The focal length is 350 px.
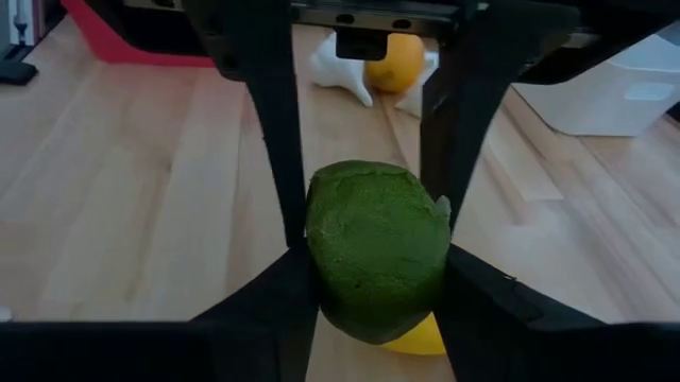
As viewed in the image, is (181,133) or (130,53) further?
(130,53)

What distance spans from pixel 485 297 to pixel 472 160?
0.177ft

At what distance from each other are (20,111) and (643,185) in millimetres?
544

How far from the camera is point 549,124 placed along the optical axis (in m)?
0.371

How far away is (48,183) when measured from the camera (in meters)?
0.225

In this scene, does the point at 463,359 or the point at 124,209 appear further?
the point at 124,209

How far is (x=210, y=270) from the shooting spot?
0.663 feet

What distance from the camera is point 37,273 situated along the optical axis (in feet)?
0.608

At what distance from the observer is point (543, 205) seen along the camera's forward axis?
286mm

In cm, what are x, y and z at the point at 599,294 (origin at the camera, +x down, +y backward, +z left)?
(6.9, -23.2, -17.4)

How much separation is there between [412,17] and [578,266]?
0.735 ft

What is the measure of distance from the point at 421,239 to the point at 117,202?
0.216 metres

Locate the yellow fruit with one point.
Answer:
(413,339)

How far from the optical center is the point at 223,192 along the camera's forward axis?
0.242 metres

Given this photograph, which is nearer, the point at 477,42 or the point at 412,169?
the point at 477,42

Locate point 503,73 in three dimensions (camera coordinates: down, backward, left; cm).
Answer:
(-3.7, -10.7, -5.0)

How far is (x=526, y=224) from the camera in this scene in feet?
0.876

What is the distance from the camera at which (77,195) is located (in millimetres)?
222
